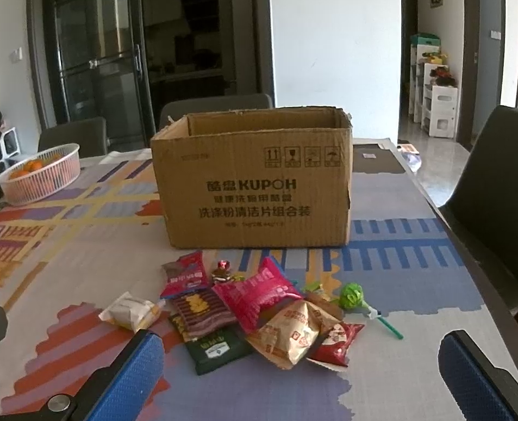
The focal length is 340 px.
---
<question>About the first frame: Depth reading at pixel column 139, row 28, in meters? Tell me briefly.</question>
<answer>Close to 1.57 m.</answer>
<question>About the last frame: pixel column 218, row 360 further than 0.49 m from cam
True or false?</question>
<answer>False.</answer>
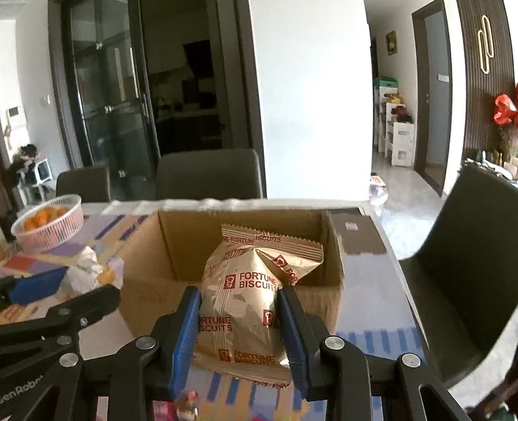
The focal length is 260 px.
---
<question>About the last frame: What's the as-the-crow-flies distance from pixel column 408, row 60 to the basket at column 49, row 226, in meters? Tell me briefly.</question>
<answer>roughly 3.96 m</answer>
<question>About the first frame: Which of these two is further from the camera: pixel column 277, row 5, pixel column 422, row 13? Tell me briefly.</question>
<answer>Pixel column 422, row 13 is the farther one.</answer>
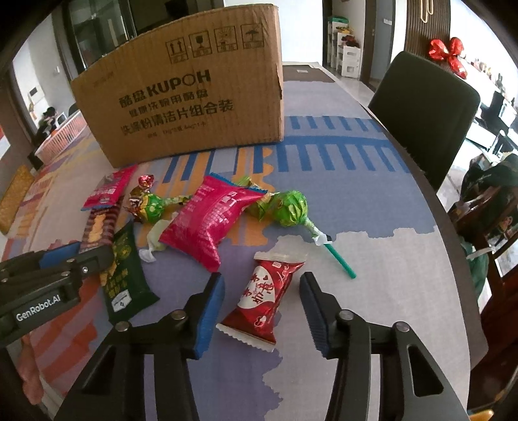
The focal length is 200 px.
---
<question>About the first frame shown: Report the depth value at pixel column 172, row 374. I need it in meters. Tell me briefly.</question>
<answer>Estimated at 0.26 m.</answer>
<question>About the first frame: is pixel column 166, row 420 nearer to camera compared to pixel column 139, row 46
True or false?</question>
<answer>True.</answer>
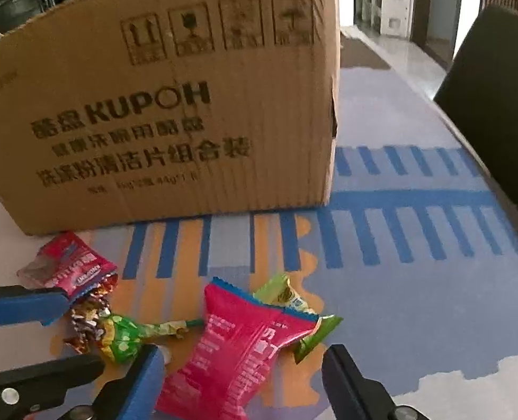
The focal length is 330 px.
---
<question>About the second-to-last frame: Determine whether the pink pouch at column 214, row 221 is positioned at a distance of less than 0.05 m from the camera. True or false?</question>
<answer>False.</answer>
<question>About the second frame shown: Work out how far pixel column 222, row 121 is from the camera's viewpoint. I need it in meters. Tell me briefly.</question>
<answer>The camera is 1.67 m from pixel column 222, row 121.</answer>
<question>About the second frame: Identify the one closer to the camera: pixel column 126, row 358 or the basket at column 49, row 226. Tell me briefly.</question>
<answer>Pixel column 126, row 358 is closest.</answer>
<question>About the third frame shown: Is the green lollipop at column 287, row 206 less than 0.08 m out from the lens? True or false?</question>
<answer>False.</answer>
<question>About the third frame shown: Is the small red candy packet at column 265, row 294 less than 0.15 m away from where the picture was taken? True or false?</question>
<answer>True.</answer>
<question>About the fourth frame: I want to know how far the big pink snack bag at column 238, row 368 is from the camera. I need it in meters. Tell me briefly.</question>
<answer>Looks like 0.11 m.</answer>
